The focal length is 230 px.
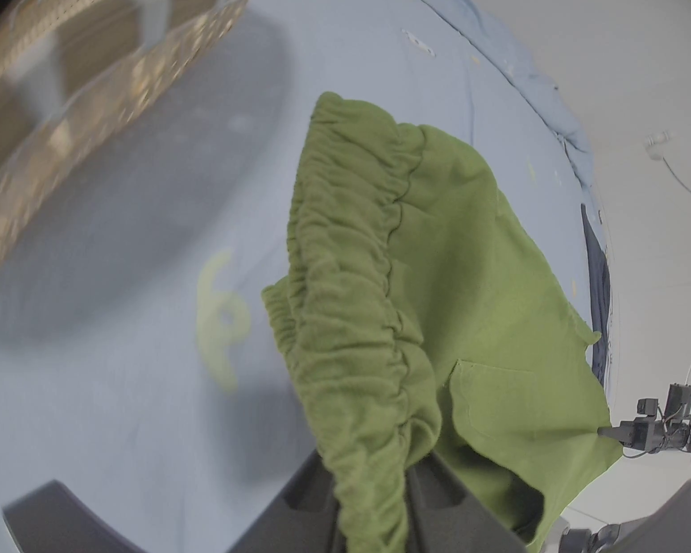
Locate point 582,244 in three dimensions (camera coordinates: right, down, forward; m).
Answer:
(0.572, -0.098, 0.390)

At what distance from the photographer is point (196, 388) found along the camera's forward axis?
3.04 inches

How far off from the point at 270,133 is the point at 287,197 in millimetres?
39

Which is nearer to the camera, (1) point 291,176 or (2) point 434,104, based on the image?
(1) point 291,176

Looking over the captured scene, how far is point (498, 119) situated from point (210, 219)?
1.235ft

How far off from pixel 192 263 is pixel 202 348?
0.034 metres

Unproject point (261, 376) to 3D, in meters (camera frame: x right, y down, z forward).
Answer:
(-0.036, 0.041, 0.089)

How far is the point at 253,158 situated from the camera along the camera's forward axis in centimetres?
10.4

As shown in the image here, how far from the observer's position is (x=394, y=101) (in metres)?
0.156

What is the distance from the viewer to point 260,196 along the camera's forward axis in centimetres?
10.2

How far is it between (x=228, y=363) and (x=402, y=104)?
0.683ft

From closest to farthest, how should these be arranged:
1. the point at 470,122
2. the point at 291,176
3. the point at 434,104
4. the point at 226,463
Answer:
the point at 226,463
the point at 291,176
the point at 434,104
the point at 470,122

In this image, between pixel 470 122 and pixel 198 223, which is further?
pixel 470 122

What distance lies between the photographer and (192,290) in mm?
84

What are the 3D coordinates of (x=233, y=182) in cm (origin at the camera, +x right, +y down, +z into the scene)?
(-5.1, -4.3, 9.8)

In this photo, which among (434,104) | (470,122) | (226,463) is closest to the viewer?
(226,463)

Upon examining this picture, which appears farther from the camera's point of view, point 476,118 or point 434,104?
point 476,118

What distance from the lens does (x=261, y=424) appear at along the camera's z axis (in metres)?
0.084

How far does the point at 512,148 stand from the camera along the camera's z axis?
253 millimetres

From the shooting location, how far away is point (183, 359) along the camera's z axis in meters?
0.078

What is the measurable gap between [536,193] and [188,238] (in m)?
0.402

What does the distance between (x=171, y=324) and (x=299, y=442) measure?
0.074m

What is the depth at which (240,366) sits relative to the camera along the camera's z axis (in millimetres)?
86
